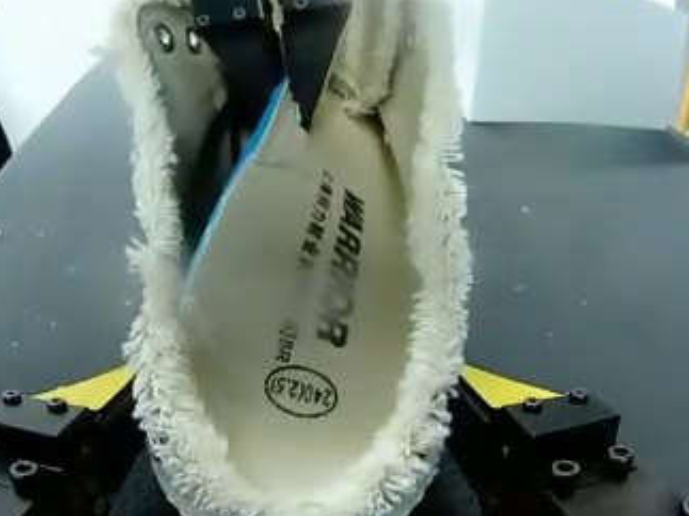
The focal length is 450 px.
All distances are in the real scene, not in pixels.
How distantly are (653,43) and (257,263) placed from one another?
0.461m

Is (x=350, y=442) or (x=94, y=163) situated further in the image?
(x=94, y=163)

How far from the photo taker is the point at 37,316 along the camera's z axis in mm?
144

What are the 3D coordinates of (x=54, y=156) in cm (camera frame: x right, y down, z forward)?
(-19.7, -6.6, 25.6)

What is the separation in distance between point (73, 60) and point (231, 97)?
5.066 ft

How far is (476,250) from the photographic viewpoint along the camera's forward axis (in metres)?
0.205

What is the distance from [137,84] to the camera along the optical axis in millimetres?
99

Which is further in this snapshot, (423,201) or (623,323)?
(623,323)

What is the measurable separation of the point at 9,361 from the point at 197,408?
98 mm

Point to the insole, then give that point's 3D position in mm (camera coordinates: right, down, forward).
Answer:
(329, 286), at (-4, 7, 108)

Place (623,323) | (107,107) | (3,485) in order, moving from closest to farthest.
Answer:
(3,485)
(623,323)
(107,107)

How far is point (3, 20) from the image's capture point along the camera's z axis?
3.424 feet

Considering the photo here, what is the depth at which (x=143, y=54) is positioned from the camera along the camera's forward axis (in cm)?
10.0

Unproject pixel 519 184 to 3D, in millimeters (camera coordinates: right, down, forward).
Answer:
(109, -43, 263)

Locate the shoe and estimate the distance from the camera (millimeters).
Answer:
(436, 199), 104 millimeters

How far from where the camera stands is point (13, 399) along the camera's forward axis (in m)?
0.069

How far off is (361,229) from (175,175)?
0.049 m

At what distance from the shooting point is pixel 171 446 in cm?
7.7

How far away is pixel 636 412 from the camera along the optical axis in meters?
0.129
